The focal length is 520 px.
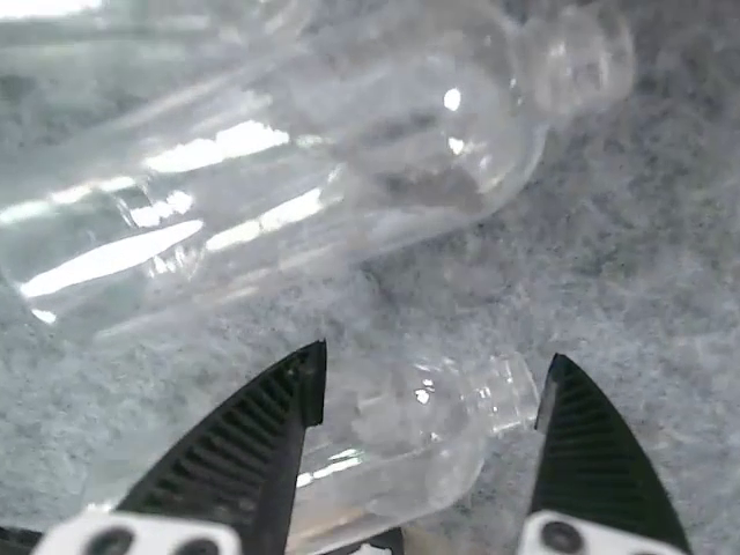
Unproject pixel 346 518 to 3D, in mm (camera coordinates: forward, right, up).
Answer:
(182, -12, -84)

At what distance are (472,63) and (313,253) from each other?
6.1 cm

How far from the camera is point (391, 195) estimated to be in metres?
0.13

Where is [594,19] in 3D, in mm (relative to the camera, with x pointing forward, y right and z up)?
(114, 47, 56)

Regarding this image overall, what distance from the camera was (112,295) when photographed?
0.14 m

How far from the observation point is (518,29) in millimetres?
115

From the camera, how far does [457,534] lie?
185mm

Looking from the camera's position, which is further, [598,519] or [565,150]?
[565,150]

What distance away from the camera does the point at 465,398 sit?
0.16 meters

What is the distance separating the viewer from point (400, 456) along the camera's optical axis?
6.68 inches

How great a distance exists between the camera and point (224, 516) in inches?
3.13

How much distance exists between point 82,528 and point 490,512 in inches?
5.59

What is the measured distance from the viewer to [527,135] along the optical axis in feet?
0.41

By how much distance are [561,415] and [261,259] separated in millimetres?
83

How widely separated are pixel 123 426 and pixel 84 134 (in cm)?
9.1

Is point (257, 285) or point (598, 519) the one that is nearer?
point (598, 519)

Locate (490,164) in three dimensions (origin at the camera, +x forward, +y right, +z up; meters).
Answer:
(0.127, 0.027, 0.028)

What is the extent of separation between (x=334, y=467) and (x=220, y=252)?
0.08 meters

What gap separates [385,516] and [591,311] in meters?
0.10

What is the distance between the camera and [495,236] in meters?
0.14

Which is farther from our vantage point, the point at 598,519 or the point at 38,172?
the point at 38,172
